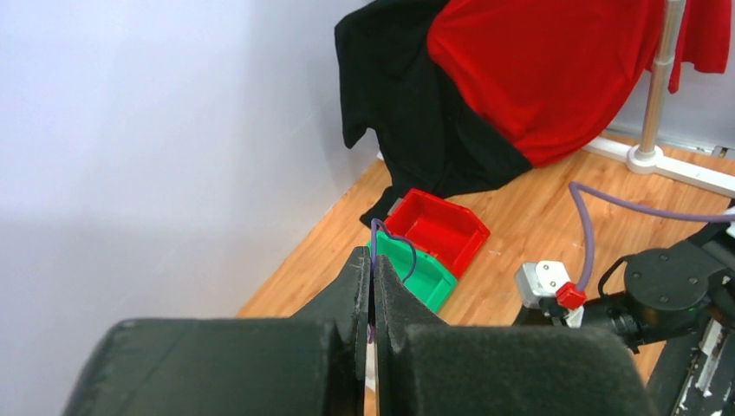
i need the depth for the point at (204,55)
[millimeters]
Somewhere near 610 millimeters.
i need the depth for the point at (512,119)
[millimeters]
Somewhere near 794 millimeters.
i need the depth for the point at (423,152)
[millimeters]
Somewhere near 806 millimeters.
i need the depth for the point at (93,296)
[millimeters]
Somewhere near 619 millimeters.
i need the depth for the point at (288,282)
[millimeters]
Somewhere near 857 millimeters.
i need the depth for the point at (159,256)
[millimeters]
Somewhere near 677 millimeters.
